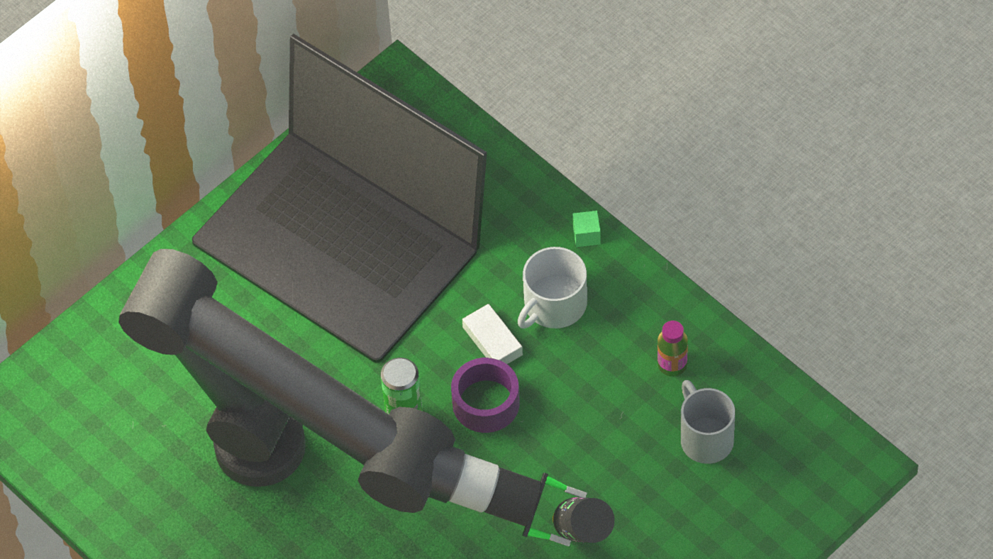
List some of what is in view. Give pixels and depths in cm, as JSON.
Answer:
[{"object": "bottle", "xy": [672, 349], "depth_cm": 529.7}, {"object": "laptop", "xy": [353, 208], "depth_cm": 551.2}]

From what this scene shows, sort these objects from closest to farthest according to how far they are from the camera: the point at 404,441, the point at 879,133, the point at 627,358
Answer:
the point at 404,441
the point at 627,358
the point at 879,133

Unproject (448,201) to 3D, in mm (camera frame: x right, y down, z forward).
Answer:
(-70, -114, 5429)

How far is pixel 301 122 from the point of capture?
5.545m

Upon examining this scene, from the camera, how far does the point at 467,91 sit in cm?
663.3

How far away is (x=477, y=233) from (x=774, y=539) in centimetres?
63.8

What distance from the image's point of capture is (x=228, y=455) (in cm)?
527.4

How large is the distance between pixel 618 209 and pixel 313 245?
1121 mm

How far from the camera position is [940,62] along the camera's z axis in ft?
21.758

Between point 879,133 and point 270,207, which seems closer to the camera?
point 270,207

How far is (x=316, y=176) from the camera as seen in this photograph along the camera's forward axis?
218.31 inches

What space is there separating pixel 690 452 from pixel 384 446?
48.8 centimetres

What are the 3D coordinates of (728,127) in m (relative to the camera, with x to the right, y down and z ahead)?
(0.409, -0.268, 6.574)

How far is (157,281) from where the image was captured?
5.017 metres

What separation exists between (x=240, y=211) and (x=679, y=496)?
800 millimetres

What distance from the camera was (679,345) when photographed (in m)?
5.297

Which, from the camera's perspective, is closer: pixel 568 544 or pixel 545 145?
pixel 568 544

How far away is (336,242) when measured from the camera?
5.481 m
